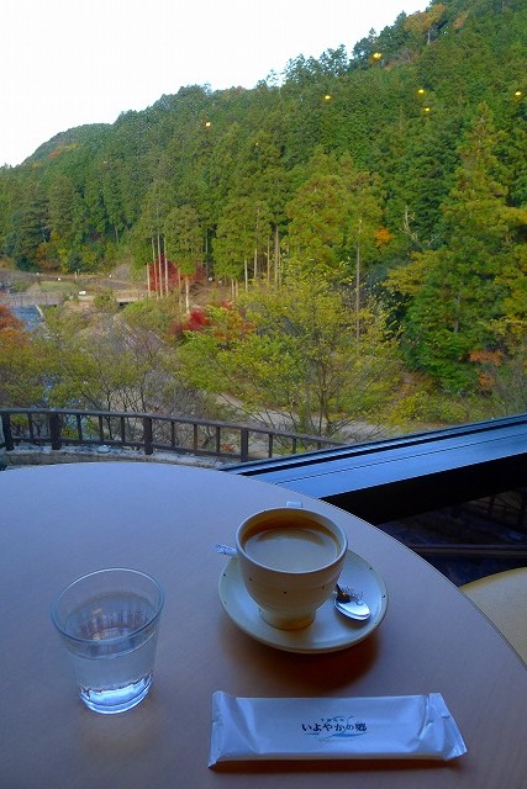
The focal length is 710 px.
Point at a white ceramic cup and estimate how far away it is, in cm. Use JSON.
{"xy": [290, 562], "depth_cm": 55.7}
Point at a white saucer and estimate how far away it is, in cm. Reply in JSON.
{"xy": [325, 618], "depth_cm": 56.3}
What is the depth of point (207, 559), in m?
0.648
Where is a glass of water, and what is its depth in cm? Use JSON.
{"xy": [111, 635], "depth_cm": 54.0}
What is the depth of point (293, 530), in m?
0.595
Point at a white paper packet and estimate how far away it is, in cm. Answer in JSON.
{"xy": [332, 727], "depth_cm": 47.7}
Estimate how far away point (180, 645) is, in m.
0.543
